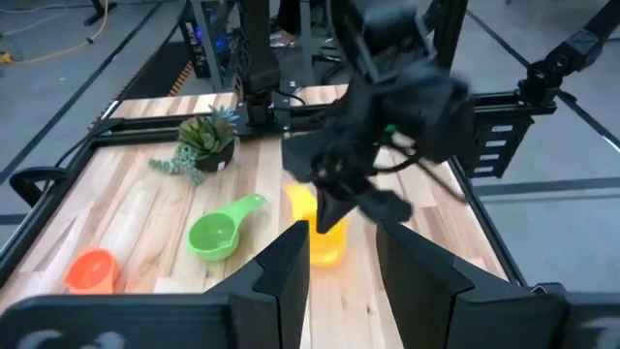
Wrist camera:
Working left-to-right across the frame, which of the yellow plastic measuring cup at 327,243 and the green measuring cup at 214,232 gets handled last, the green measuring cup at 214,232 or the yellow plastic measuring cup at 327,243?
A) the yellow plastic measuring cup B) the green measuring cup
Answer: A) the yellow plastic measuring cup
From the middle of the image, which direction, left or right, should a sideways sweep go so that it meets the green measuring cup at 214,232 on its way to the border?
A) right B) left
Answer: B) left
